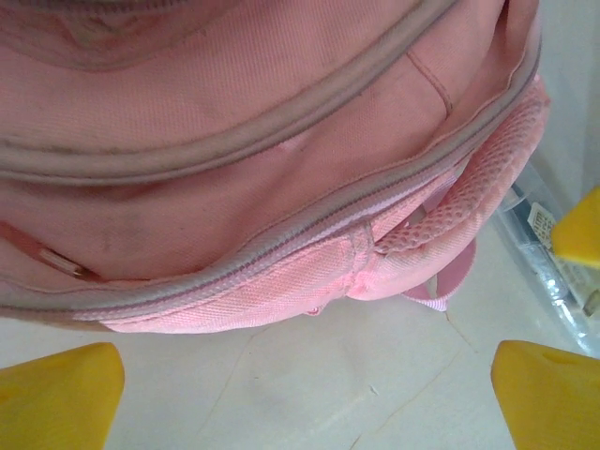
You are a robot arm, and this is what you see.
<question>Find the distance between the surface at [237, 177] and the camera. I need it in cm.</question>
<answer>It's about 10.2cm away.</answer>
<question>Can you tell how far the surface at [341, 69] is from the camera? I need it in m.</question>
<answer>0.104m.</answer>
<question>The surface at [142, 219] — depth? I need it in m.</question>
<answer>Roughly 0.095m.</answer>
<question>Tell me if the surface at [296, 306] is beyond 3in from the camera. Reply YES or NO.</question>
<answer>YES.</answer>
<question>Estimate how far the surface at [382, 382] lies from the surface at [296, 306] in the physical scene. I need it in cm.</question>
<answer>My estimate is 8.6cm.</answer>
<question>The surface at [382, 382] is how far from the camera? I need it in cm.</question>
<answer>The depth is 17.4cm.</answer>
